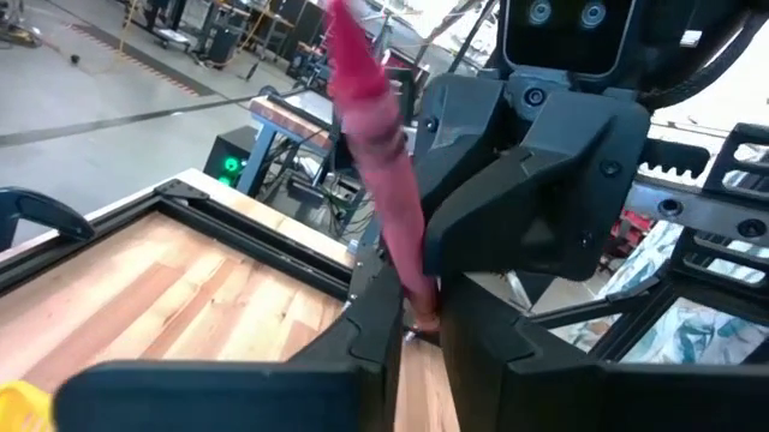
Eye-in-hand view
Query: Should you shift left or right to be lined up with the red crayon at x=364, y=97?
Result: left
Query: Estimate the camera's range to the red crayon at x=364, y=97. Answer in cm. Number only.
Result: 6.4
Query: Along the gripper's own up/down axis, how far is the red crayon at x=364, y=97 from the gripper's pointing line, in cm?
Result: up by 5.2
